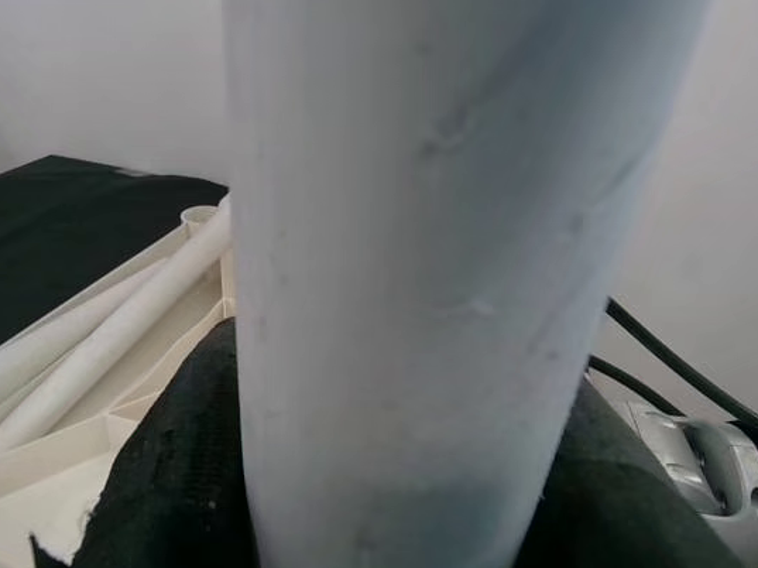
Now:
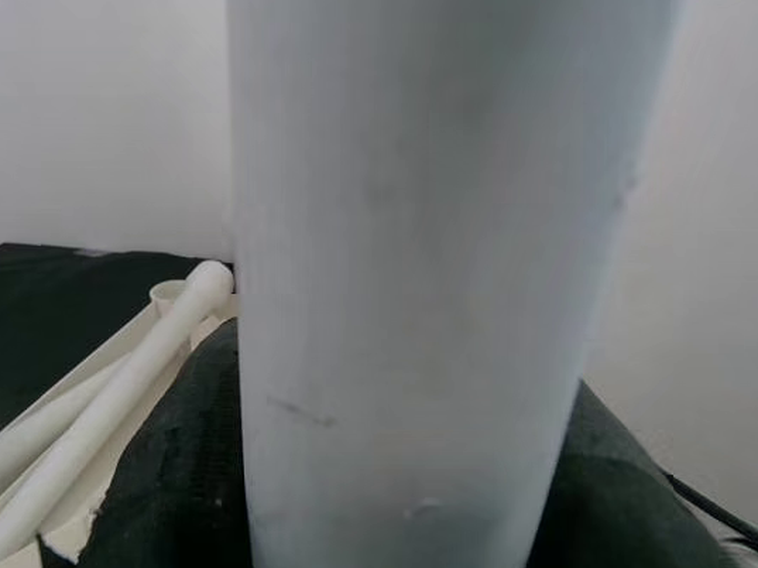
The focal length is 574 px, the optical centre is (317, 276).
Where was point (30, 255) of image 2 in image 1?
[72, 168]
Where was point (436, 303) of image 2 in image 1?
out of view
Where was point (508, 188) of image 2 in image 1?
out of view
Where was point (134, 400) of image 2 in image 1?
[163, 310]
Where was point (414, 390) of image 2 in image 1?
out of view
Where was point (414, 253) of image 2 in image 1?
out of view
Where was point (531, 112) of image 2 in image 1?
out of view
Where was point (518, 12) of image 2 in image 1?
out of view
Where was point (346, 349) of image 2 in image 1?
out of view
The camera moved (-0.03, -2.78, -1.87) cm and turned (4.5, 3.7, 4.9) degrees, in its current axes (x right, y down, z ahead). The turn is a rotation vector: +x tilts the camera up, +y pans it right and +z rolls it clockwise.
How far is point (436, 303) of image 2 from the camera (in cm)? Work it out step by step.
Match in image 1: out of view, so can't triangulate
Estimated depth ≈ 5.4 cm
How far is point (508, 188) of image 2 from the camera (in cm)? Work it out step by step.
Match in image 1: out of view, so can't triangulate
Estimated depth ≈ 5.0 cm
